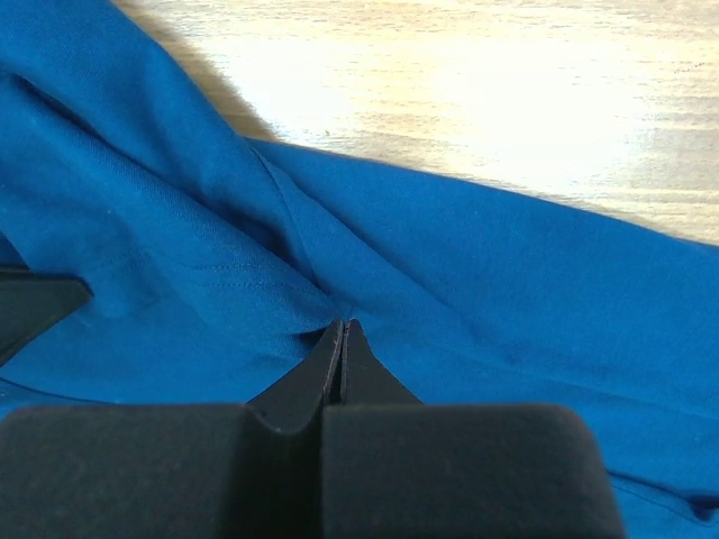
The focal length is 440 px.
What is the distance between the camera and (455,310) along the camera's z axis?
0.187m

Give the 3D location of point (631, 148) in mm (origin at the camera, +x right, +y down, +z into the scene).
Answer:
(106, -48, 172)

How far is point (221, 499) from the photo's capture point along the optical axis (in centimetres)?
3.4

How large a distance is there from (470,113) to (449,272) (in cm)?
6.3

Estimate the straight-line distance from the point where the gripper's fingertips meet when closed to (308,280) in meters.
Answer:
0.032

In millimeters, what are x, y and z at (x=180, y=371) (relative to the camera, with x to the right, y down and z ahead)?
(-87, 48, 210)

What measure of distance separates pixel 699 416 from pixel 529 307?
9.6 cm

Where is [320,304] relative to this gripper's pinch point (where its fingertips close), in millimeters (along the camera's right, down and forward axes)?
(-9, -8, 10)

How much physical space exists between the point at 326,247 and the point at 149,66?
9.0 cm

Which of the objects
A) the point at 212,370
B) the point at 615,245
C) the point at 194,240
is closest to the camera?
the point at 194,240

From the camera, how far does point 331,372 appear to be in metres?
0.101

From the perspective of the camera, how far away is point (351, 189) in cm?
17.4

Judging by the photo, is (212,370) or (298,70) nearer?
(298,70)

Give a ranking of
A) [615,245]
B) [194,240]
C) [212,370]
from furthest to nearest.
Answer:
[212,370] > [615,245] > [194,240]

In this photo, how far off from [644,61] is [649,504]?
0.647 ft

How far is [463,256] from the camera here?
18.0cm

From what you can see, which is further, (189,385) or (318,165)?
(189,385)

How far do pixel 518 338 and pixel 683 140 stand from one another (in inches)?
3.96

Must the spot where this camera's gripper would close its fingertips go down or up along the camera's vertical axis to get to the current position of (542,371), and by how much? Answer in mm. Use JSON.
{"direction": "down", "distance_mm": 24}

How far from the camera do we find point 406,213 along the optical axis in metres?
0.175

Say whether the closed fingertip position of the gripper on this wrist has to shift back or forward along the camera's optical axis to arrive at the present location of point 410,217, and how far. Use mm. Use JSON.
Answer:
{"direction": "forward", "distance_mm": 26}

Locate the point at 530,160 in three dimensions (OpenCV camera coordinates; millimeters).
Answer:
(67, -45, 176)

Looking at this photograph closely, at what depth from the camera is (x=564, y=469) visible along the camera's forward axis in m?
0.031

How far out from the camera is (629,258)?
175 millimetres

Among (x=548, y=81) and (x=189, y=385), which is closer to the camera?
(x=548, y=81)

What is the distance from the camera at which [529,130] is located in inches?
6.81

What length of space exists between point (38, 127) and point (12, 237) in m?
0.046
